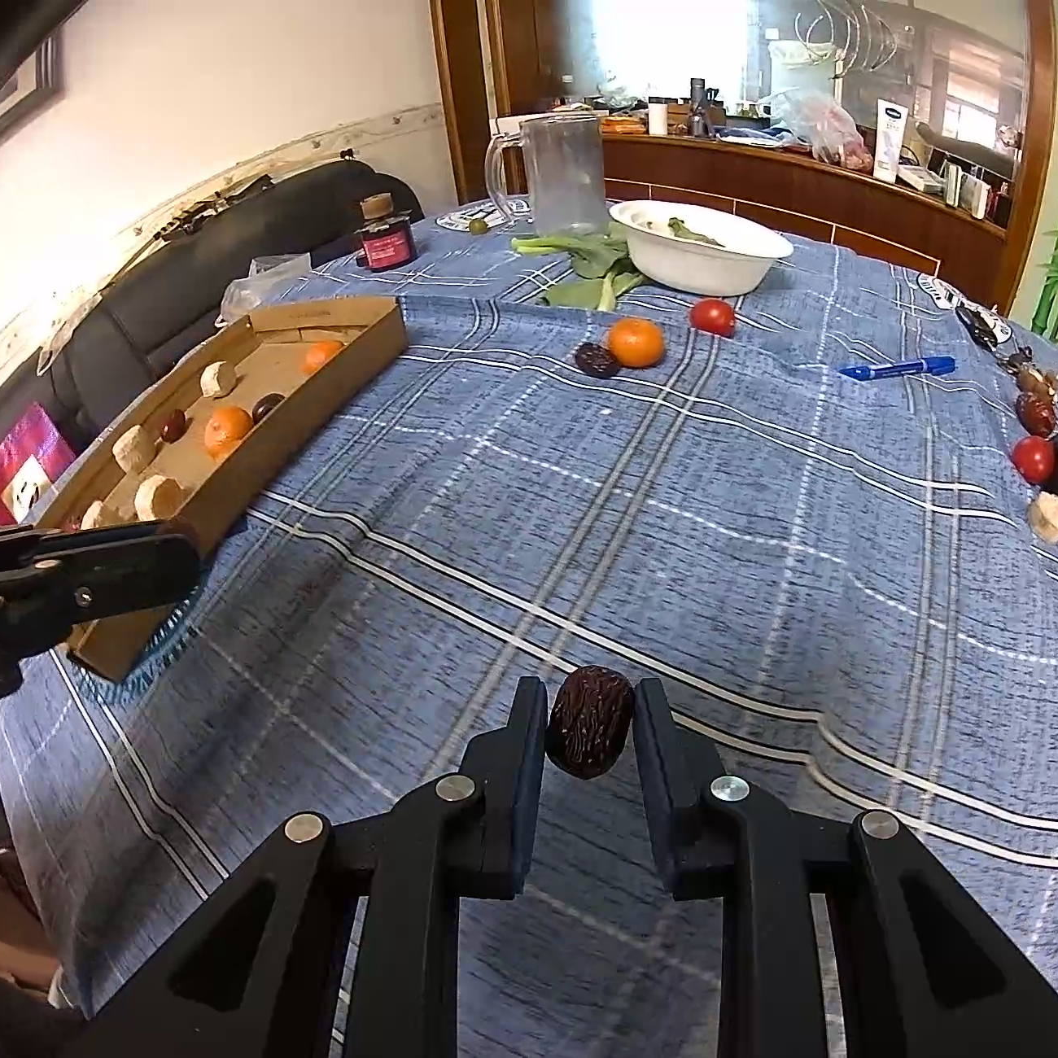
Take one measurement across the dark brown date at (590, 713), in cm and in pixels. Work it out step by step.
Real span ≈ 2.8 cm
Edges: (575, 777), (603, 666)
Span in pixels = √((603 − 575)² + (777 − 666)²) = 114 px
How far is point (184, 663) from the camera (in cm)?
17.6
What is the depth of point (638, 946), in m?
0.114
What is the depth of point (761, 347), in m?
0.295
